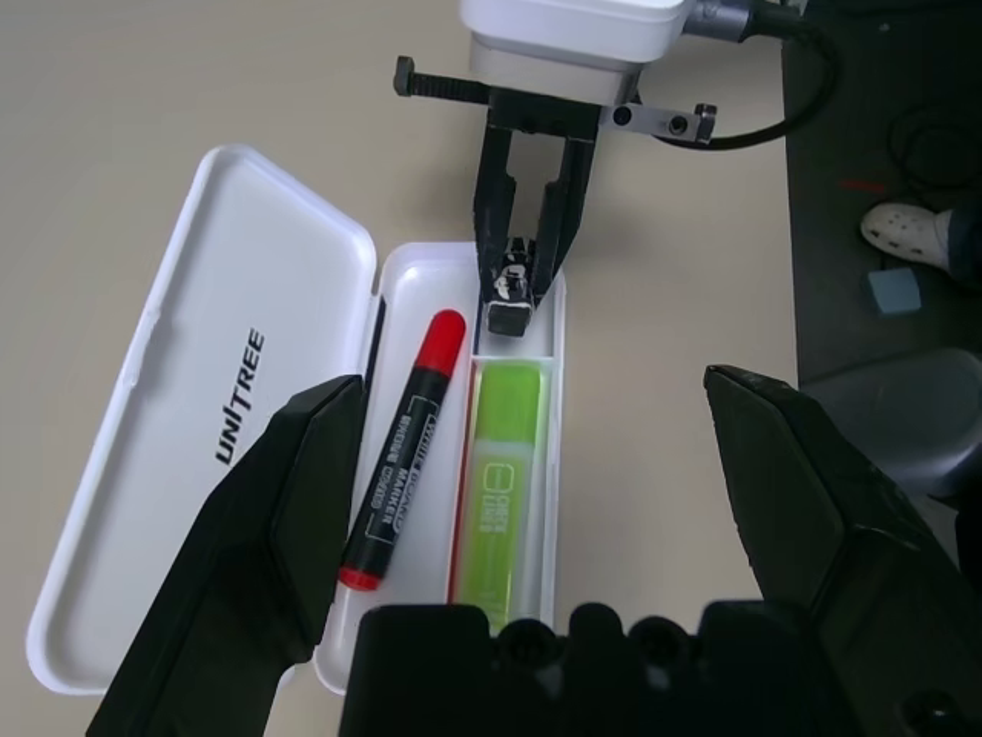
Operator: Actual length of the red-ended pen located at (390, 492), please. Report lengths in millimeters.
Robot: 125 mm
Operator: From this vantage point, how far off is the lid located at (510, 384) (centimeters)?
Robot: 26.1 cm
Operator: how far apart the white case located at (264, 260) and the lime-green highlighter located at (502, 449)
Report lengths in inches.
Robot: 4.9 in
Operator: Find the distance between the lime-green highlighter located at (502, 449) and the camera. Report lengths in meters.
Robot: 0.248 m
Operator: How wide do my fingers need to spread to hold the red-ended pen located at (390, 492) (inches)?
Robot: 0.7 in
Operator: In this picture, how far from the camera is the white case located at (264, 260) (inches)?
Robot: 9.7 in
